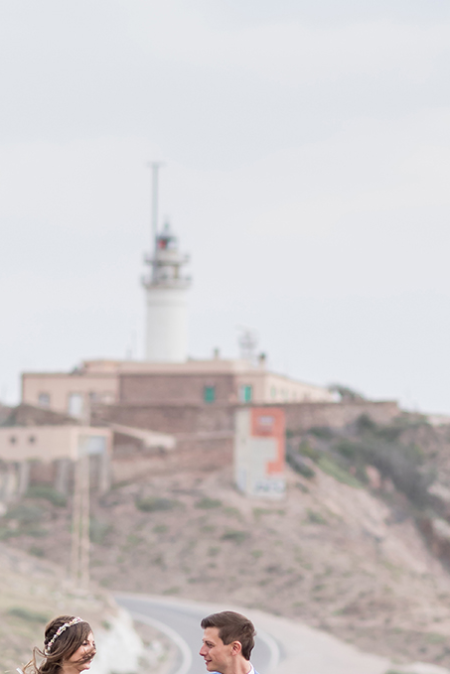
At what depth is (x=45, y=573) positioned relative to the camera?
3071 inches

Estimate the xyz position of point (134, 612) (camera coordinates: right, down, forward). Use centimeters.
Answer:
(-451, 1382, 7719)

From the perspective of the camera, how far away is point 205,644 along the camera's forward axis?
7.22 metres

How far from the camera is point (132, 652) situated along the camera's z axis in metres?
63.3

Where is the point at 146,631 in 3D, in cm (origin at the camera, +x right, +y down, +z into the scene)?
(-358, 1348, 7037)

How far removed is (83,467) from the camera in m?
75.2

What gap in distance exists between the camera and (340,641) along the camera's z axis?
248ft

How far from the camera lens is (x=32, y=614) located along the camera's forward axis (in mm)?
58966

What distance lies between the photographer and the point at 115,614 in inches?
2637

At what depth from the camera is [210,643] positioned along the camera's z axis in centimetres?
704

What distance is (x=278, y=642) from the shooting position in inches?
2797
